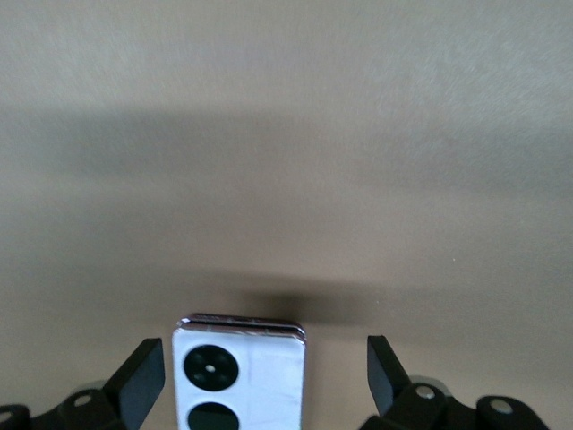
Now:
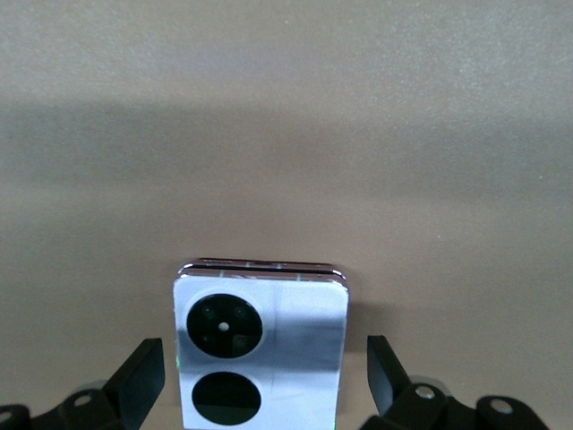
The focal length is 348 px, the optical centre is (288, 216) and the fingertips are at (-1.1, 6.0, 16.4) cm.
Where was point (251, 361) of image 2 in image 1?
[231, 394]
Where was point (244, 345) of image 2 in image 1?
[226, 382]
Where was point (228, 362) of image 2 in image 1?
[214, 394]
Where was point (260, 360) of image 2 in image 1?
[237, 393]
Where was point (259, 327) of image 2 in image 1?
[236, 369]
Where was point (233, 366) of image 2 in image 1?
[217, 398]
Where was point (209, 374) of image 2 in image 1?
[199, 403]
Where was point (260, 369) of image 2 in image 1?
[238, 400]
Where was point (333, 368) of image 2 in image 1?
[294, 402]
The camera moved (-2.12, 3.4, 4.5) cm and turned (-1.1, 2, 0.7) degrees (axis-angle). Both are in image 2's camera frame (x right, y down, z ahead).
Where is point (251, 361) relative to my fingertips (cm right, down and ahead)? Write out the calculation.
In image 1: (231, 394)
Lens distortion: small
Without the rotation = (231, 394) rotated by (1.1, -2, -0.7) degrees = (221, 387)
Disparity in x = 221 - 251 = -30 px
Pixels from centre = 221 - 288 = -67 px
Depth = (focal length * move right - pixels from centre * move ahead) / disparity = (348 * (-2.12) - (-67) * 4.5) / (-30) = (-737.76 - (-301.5)) / (-30) = -436.26 / (-30) = 14.5 cm
Right of the camera = (x - centre x) * depth / focal length = (251 - 288) * 14.5 / 348 = -1.5 cm
Down from the camera = (y - centre y) * depth / focal length = (361 - 216) * 14.5 / 348 = 6.0 cm
From the fingertips = (right, down, depth) - fingertips = (-1.5, 6.0, 14.5) - (-1.1, 6.0, 16.4) = (-0.4, 0.0, -1.9) cm
Between the fingers? yes
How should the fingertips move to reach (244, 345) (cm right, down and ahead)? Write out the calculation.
In image 1: (226, 382)
Lens distortion: small
Without the rotation = (226, 382) rotated by (1.1, -2, -0.7) degrees = (216, 376)
Disparity in y = 376 - 345 = 31 px
Pixels from centre = 376 - 216 = 160 px
Depth = (focal length * move down - pixels from centre * move ahead) / disparity = (348 * 3.4 - 160 * 4.5) / 31 = (1183.2 - 720) / 31 = 463.2 / 31 = 14.9 cm
Right of the camera = (x - centre x) * depth / focal length = (244 - 288) * 14.9 / 348 = -1.9 cm
Down from the camera = (y - centre y) * depth / focal length = (345 - 216) * 14.9 / 348 = 5.5 cm
From the fingertips = (right, down, depth) - fingertips = (-1.9, 5.5, 14.9) - (-1.1, 6.0, 16.4) = (-0.8, -0.5, -1.5) cm
Between the fingers? yes
